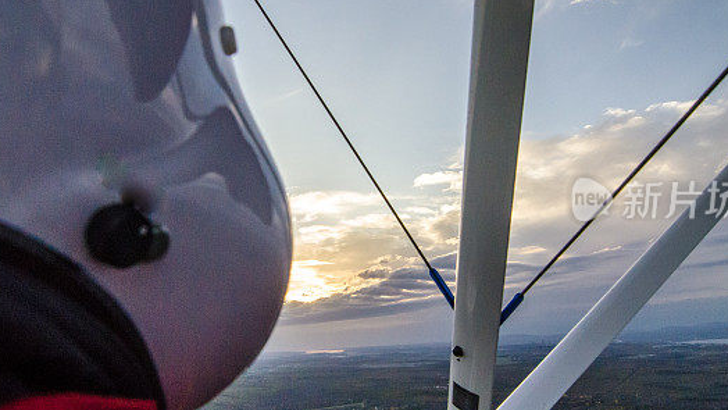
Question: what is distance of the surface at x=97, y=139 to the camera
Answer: approx. 18.3 centimeters

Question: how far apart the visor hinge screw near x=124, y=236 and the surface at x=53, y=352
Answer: approx. 4.1 centimeters

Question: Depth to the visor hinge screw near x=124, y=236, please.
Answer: approx. 18.2 centimeters

